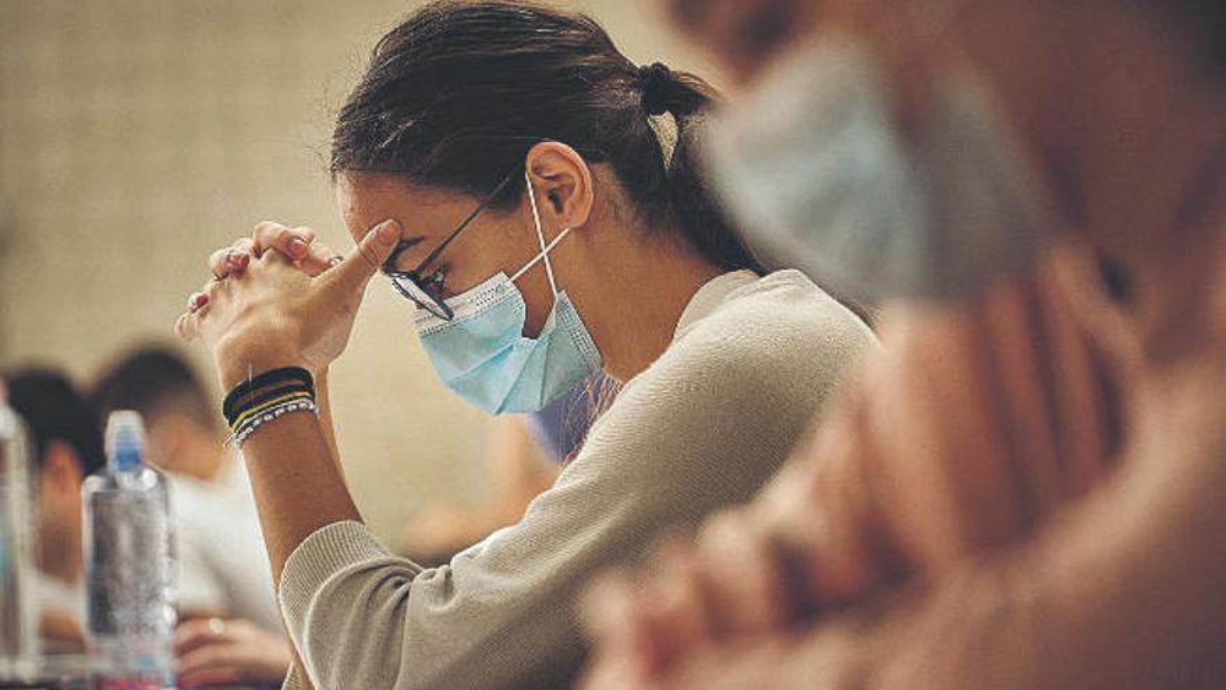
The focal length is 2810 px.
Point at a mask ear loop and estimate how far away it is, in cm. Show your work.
Location: (541, 240)
Opposite edges: (525, 172), (555, 299)
Span in pixels = √((555 - 525)² + (299 - 172)²) = 130 px
True span ≈ 8.6 cm
Distance = focal length · true span / span in pixels = 2810 · 8.6 / 130 = 185.9 cm
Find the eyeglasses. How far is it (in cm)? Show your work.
Location: (433, 282)
Opposite edges: (410, 300), (511, 173)
Span in pixels = √((511 - 410)² + (300 - 173)²) = 162 px
True span ≈ 11.0 cm
Distance = focal length · true span / span in pixels = 2810 · 11.0 / 162 = 190.8 cm
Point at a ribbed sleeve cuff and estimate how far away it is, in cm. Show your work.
Location: (323, 565)
Opposite edges: (282, 604), (365, 526)
Span in pixels = √((365 - 282)² + (604 - 526)²) = 114 px
True span ≈ 7.0 cm
Distance = focal length · true span / span in pixels = 2810 · 7.0 / 114 = 172.5 cm
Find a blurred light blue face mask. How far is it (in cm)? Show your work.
Location: (878, 177)
Opposite edges: (714, 124), (1048, 233)
Span in pixels = √((1048 - 714)² + (233 - 124)²) = 351 px
True span ≈ 12.1 cm
Distance = focal length · true span / span in pixels = 2810 · 12.1 / 351 = 96.9 cm
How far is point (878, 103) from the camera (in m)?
0.960
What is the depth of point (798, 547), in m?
0.979
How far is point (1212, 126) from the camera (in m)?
0.946
